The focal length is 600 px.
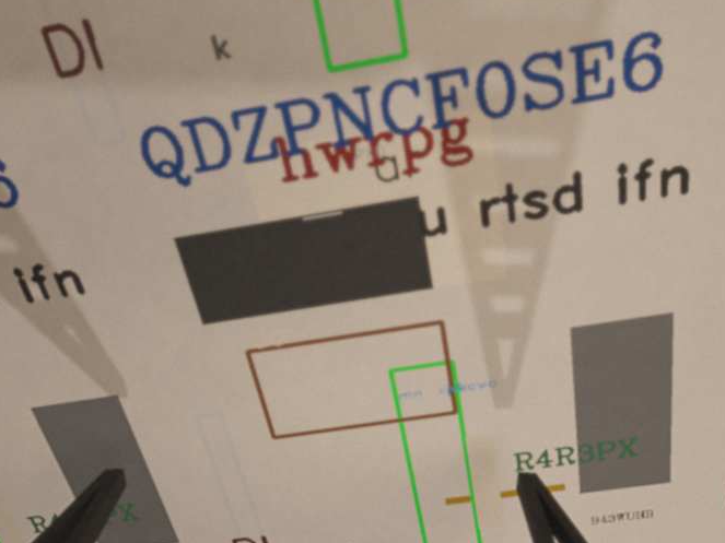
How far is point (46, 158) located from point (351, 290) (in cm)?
6.3

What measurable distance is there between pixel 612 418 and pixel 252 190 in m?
0.093

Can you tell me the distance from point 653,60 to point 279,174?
2.73 inches

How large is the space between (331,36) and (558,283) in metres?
0.064

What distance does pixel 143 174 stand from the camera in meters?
0.114

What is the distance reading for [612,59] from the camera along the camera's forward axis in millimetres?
103

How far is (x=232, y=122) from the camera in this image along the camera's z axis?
0.110 meters

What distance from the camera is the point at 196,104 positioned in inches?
4.29

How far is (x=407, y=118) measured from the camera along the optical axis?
109mm

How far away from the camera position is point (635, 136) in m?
0.108

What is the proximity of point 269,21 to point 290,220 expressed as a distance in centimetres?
3.6

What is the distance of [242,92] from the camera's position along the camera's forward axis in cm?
10.8

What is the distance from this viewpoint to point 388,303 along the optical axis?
4.85 inches

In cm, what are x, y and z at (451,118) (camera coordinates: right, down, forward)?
(1.6, -2.8, 10.8)

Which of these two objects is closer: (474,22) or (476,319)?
(474,22)

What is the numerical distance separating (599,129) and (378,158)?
4.0 centimetres

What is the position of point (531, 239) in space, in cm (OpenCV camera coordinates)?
(3.3, -0.6, 11.7)

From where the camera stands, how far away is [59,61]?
4.21 inches

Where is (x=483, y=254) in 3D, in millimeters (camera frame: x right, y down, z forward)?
(24, -3, 118)
